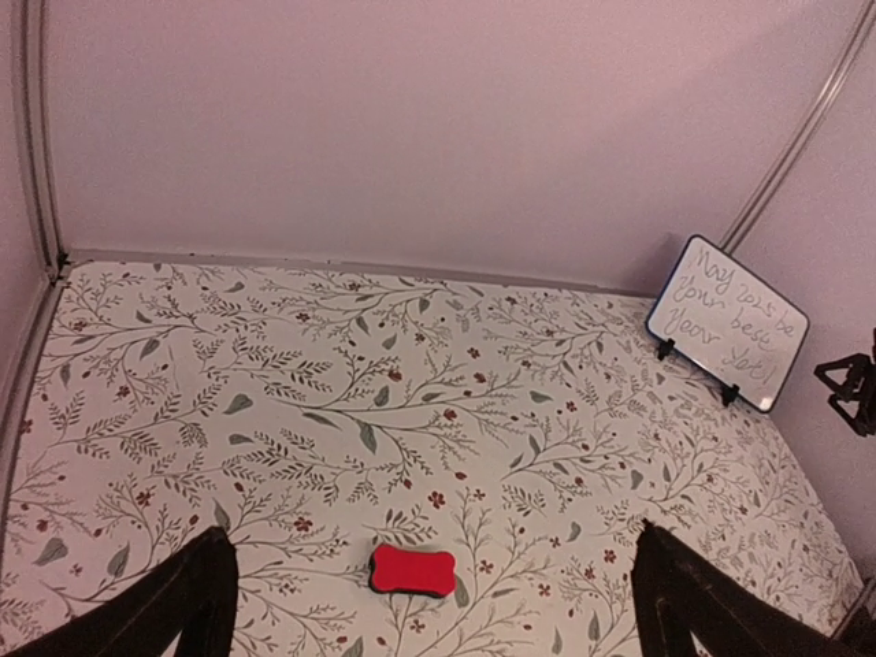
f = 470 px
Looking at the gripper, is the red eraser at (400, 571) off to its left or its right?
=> left
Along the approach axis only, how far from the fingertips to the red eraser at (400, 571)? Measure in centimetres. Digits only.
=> 15.8
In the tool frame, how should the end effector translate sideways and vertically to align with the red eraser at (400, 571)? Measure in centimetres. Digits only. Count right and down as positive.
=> (-2.8, 24.0)
